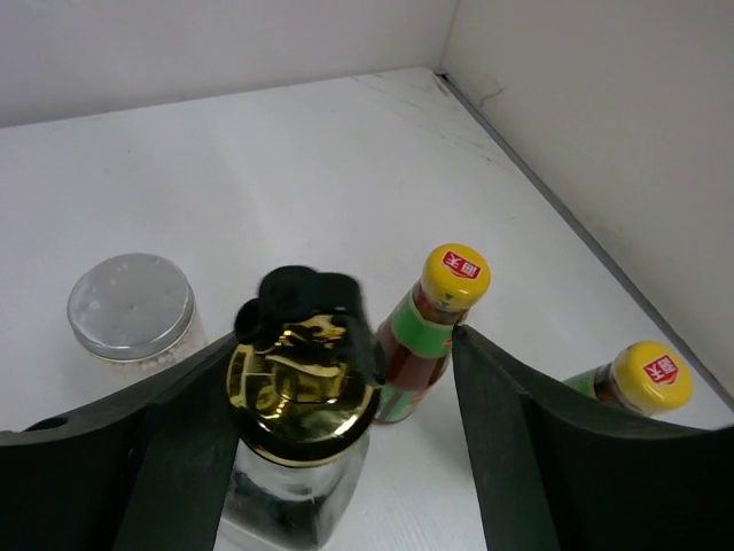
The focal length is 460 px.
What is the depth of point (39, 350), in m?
0.35
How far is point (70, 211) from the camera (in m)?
0.42
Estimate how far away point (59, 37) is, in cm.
44.7
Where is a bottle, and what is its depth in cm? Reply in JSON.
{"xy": [306, 367], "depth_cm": 10.4}
